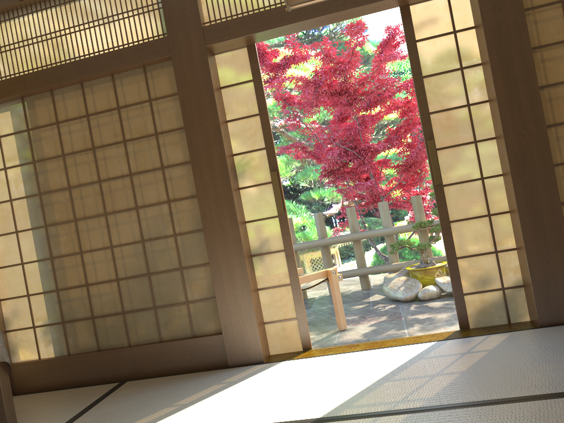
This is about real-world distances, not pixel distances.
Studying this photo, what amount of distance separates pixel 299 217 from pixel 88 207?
6.14m

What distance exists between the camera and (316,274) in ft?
13.8

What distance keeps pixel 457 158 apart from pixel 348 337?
5.51ft

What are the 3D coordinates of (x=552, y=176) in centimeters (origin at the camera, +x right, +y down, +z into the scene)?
(166, -22, 300)

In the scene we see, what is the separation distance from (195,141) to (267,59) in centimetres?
373

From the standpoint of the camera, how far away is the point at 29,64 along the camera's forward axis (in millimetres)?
3732

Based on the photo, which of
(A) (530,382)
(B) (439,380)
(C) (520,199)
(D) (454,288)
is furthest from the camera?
(D) (454,288)

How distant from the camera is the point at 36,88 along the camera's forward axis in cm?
363

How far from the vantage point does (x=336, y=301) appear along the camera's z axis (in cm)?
424

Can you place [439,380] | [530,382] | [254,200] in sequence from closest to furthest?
[530,382]
[439,380]
[254,200]

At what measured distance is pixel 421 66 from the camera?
3322mm

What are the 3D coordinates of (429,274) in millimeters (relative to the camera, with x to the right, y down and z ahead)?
(1544, 653, 5099)

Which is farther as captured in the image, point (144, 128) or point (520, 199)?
point (144, 128)

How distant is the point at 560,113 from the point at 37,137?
3.69 m

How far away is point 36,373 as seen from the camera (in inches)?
147

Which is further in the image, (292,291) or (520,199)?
(292,291)

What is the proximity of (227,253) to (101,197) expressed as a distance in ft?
3.56

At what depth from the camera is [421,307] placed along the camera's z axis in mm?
4546

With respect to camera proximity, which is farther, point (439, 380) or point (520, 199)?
point (520, 199)

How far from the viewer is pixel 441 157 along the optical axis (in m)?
3.31

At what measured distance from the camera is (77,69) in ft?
11.7

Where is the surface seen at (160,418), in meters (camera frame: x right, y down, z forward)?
(-0.67, 1.14, 2.68)

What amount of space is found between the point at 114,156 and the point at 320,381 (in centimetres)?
218
